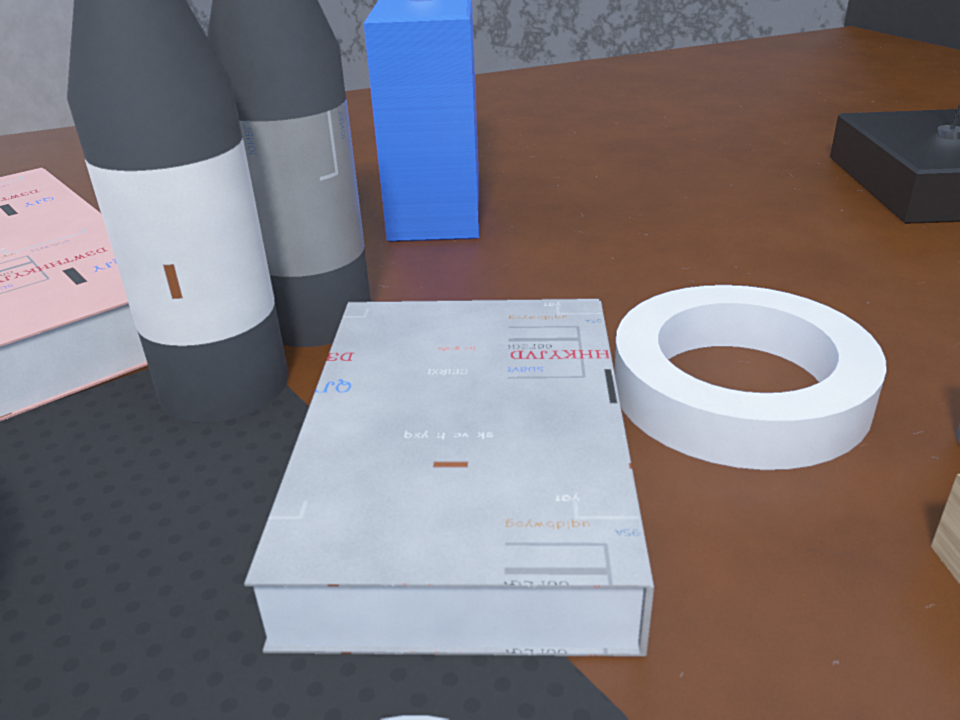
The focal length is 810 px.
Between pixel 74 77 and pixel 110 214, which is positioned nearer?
pixel 74 77

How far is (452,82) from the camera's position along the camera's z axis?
46.6cm

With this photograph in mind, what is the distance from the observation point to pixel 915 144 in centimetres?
53.6

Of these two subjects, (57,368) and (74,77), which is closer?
(74,77)

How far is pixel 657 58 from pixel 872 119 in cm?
39.4

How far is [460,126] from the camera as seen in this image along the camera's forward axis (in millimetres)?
479

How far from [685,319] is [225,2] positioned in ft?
0.809

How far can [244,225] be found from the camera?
331 mm

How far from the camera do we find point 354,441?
29.3 centimetres

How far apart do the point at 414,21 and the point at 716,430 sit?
0.928 feet

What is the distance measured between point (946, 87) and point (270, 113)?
71.0cm

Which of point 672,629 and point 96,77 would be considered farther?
point 96,77

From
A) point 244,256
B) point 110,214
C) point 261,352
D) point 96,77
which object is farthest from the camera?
point 261,352

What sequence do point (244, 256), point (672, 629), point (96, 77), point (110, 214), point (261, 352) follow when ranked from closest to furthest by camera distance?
1. point (672, 629)
2. point (96, 77)
3. point (110, 214)
4. point (244, 256)
5. point (261, 352)

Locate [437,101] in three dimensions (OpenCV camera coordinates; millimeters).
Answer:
(-25, -150, 472)

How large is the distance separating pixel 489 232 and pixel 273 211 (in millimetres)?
185

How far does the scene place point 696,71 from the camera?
2.862 feet

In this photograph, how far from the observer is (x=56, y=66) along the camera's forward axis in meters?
2.937

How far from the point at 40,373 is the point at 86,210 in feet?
0.503

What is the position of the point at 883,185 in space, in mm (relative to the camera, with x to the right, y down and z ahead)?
(268, -116, 538)

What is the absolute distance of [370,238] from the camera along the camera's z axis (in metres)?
0.527

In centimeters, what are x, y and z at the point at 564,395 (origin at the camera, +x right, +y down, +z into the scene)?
(3.3, 1.4, 31.3)

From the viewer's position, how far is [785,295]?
39.1cm
